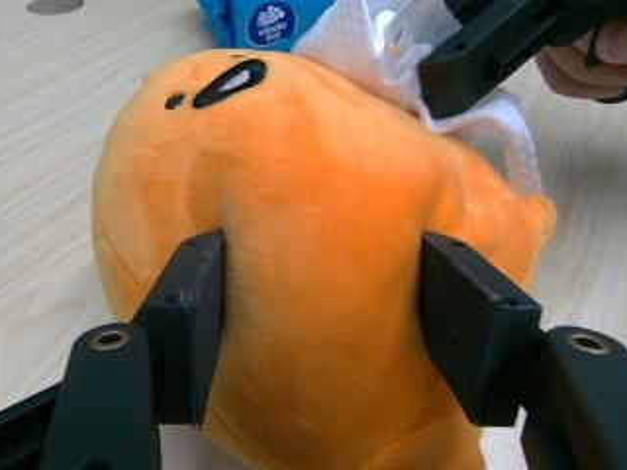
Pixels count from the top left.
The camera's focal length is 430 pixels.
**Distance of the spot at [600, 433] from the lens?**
Somewhere near 5.0 cm.

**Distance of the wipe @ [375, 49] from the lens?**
Somewhere near 13.1 cm.

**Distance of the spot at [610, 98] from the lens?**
Somewhere near 22.0 cm.

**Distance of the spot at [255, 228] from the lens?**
Somewhere near 8.8 cm.

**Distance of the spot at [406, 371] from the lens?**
Somewhere near 9.0 cm.

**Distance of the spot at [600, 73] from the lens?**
Somewhere near 19.2 cm.

